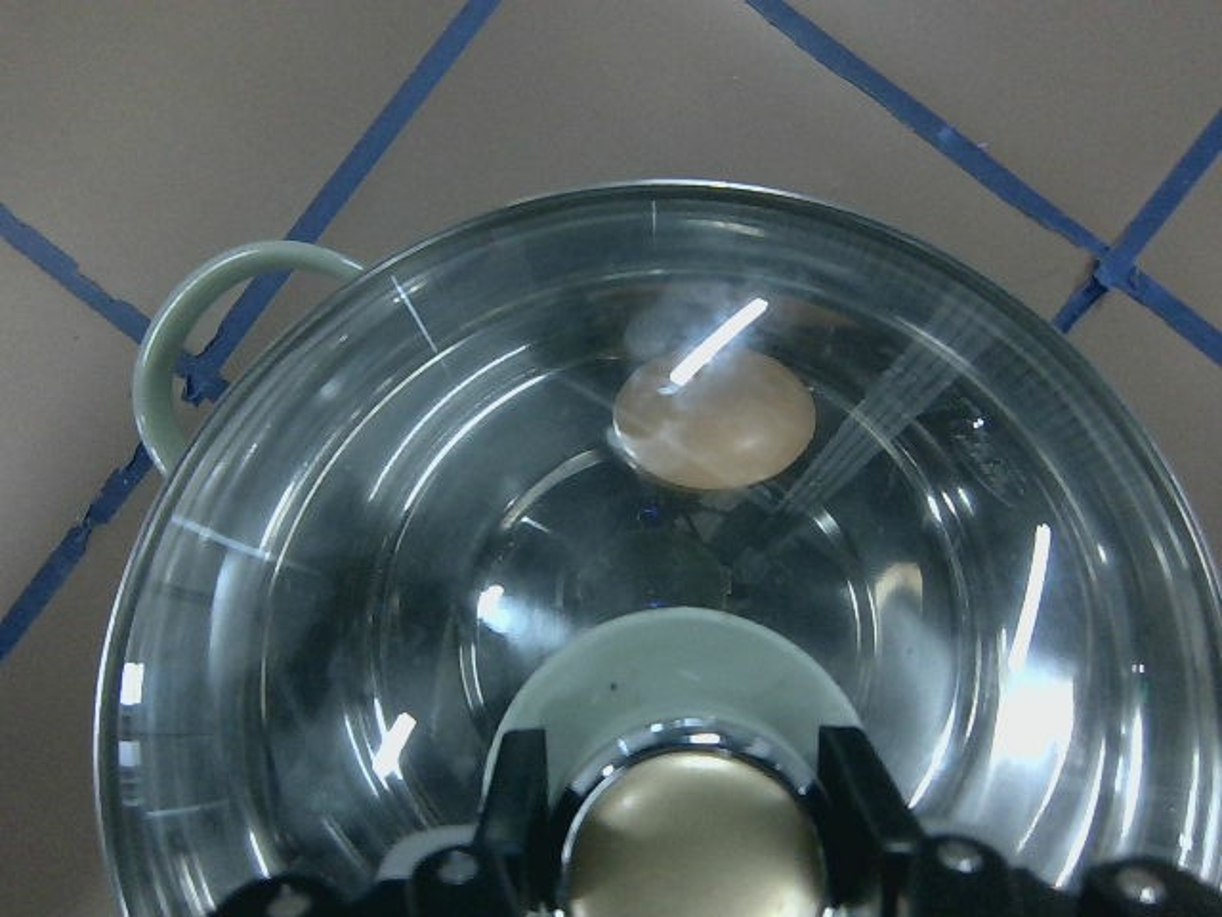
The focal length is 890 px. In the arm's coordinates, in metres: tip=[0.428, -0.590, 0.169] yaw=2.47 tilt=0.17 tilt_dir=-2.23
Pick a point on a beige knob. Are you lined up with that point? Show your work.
Beige knob: at (688, 841)
Going straight down, the gripper lands at: (680, 778)
Gap right in the picture ≈ 0.000 m
Gap up in the picture ≈ -0.001 m
Picture right, in the arm's axes = (cos(yaw), sin(yaw)) = (cos(2.47), sin(2.47)) = (-0.783, 0.622)
Picture up, in the arm's axes = (-sin(yaw), cos(yaw)) = (-0.622, -0.783)
Move = gap right · picture right + gap up · picture up = 0.000 · (-0.783, 0.622) + (-0.001) · (-0.622, -0.783) = (0.001, 0.001) m
Goal = tip + move = (0.428, -0.590) + (0.001, 0.001) = (0.429, -0.589) m
Distance to move = √(0.001² + 0.001²) = 0.001 m
Lined up (within 0.02 m)? 0.001 < 0.02, so yes
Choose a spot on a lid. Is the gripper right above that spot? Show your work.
Lid: at (344, 575)
Going straight down, the gripper lands at: (680, 778)
Gap right in the picture ≈ -0.084 m
Gap up in the picture ≈ 0.033 m
Picture right, in the arm's axes = (cos(yaw), sin(yaw)) = (cos(2.47), sin(2.47)) = (-0.783, 0.622)
Picture up, in the arm's axes = (-sin(yaw), cos(yaw)) = (-0.622, -0.783)
Move = gap right · picture right + gap up · picture up = -0.084 · (-0.783, 0.622) + 0.033 · (-0.622, -0.783) = (0.045, -0.078) m
Goal = tip + move = (0.428, -0.590) + (0.045, -0.078) = (0.473, -0.668) m
Distance to move = √(0.045² + (-0.078)²) = 0.090 m
Lined up (within 0.02 m)? 0.090 ≥ 0.02, so no
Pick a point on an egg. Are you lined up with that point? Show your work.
Egg: at (711, 417)
Going straight down, the gripper lands at: (680, 778)
Gap right in the picture ≈ 0.018 m
Gap up in the picture ≈ 0.076 m
Picture right, in the arm's axes = (cos(yaw), sin(yaw)) = (cos(2.47), sin(2.47)) = (-0.783, 0.622)
Picture up, in the arm's axes = (-sin(yaw), cos(yaw)) = (-0.622, -0.783)
Move = gap right · picture right + gap up · picture up = 0.018 · (-0.783, 0.622) + 0.076 · (-0.622, -0.783) = (-0.061, -0.048) m
Goal = tip + move = (0.428, -0.590) + (-0.061, -0.048) = (0.367, -0.638) m
Distance to move = √((-0.061)² + (-0.048)²) = 0.078 m
Lined up (within 0.02 m)? 0.078 ≥ 0.02, so no
